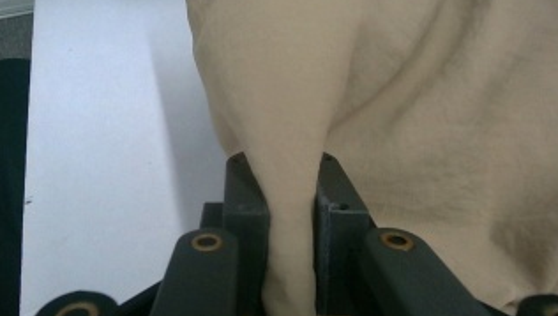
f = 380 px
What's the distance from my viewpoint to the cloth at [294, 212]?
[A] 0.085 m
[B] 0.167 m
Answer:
A
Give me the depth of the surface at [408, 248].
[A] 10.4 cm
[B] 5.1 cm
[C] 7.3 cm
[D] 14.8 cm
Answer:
C
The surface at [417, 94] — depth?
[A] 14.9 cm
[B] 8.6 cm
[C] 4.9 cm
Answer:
A
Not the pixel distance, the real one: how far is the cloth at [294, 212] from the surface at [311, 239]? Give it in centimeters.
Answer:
0.7 cm
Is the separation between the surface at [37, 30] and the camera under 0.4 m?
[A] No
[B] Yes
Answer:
B
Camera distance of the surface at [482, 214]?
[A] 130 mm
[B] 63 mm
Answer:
A
